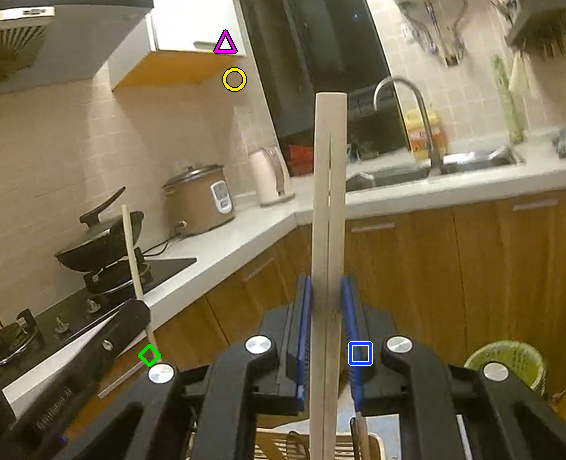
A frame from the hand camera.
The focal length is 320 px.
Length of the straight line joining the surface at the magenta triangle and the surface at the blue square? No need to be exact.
142 centimetres
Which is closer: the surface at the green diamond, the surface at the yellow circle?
the surface at the green diamond
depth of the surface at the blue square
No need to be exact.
9 centimetres
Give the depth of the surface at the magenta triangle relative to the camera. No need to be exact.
119 centimetres
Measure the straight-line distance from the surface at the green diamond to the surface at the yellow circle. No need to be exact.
133 centimetres
